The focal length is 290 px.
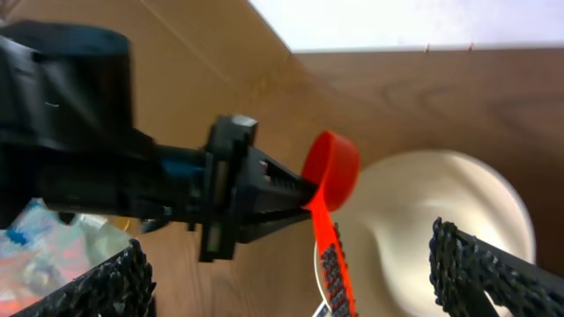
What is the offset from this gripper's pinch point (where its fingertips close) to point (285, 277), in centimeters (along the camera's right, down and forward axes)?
(1.0, 14.2, 32.2)

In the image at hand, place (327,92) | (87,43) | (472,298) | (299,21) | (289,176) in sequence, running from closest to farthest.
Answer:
(472,298) → (87,43) → (289,176) → (327,92) → (299,21)

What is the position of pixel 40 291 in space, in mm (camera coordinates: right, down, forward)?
(-728, 408, 863)

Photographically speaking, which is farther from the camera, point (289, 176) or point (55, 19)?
point (55, 19)

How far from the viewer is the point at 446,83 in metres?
0.43

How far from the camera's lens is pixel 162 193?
185mm

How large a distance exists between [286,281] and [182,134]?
631mm

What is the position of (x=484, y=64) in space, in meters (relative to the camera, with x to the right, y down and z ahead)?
(0.289, -0.130, 0.399)

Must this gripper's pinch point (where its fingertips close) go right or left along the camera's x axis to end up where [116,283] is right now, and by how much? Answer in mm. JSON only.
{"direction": "left", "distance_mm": 45}

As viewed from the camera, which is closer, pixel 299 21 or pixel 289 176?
pixel 289 176

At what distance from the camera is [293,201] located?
0.674 feet

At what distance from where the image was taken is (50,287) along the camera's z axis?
2.862 ft

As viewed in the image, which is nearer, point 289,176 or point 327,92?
point 289,176

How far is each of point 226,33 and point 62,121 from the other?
0.80 m

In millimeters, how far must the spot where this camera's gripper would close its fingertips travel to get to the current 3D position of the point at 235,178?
105

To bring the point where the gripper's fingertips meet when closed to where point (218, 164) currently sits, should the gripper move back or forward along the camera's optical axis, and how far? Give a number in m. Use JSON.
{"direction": "forward", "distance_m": 0.087}

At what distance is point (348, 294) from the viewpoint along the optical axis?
0.13 meters

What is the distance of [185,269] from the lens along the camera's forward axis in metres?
0.62

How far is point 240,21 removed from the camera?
34.06 inches

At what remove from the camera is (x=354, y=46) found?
0.66 metres

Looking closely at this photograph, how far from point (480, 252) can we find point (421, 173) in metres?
0.22

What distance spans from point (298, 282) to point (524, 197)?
0.28 metres

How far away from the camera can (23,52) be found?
12.7cm

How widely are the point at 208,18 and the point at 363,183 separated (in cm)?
74.4

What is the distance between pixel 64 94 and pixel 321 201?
15.3 centimetres

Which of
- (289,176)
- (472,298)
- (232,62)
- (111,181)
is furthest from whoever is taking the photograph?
(232,62)

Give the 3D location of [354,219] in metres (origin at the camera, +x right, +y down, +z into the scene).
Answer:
(0.080, 0.067, 0.303)
